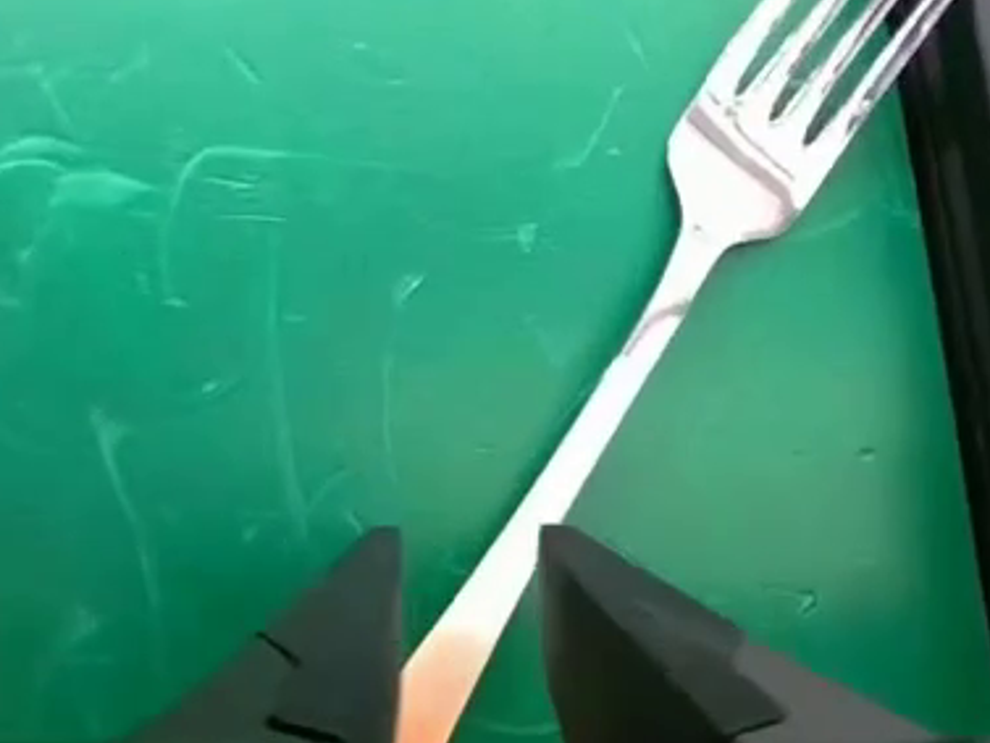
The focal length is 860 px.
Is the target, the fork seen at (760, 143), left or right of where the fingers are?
Right.
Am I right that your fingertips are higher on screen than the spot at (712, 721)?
Yes.
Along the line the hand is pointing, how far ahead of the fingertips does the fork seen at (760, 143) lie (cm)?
6.1 centimeters.
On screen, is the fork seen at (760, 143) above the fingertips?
Yes.
